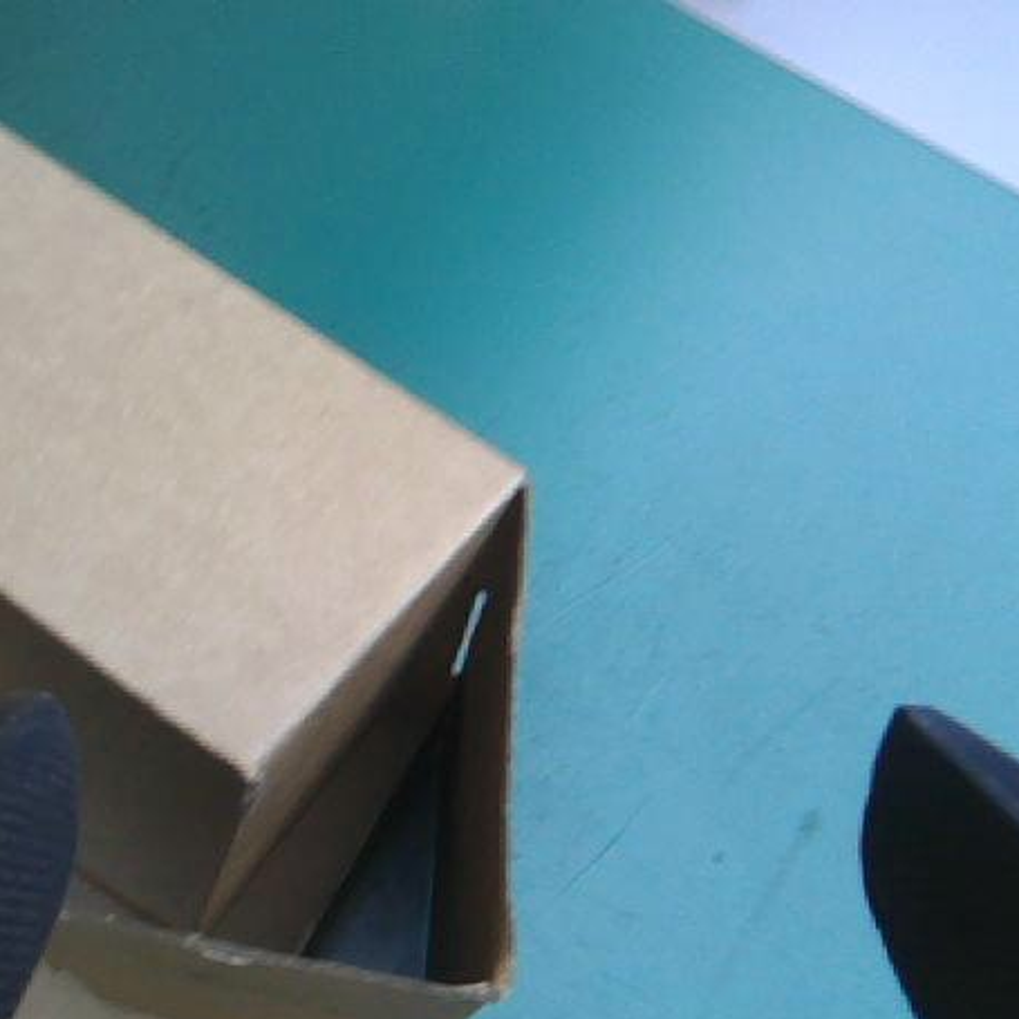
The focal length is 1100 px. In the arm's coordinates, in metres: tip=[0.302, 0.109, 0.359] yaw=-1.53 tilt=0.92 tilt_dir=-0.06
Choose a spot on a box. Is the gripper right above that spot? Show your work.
Box: pixel (251, 498)
Spot straight below the gripper: (351, 1014)
Gap right in the image ≈ -0.035 m
Gap up in the image ≈ 0.090 m
Image right, in the arm's axes = (cos(yaw), sin(yaw)) = (cos(-1.53), sin(-1.53)) = (0.041, -0.999)
Image up, in the arm's axes = (-sin(yaw), cos(yaw)) = (0.999, 0.041)
Move = gap right * image right + gap up * image up = -0.035 * (0.041, -0.999) + 0.090 * (0.999, 0.041) = (0.088, 0.039) m
Target = tip + move = (0.302, 0.109) + (0.088, 0.039) = (0.390, 0.148) m
Length of the move = sqrt(0.088^2 + 0.039^2) = 0.096 m
Lined up (within 0.02 m)? 0.096 >= 0.02, so no
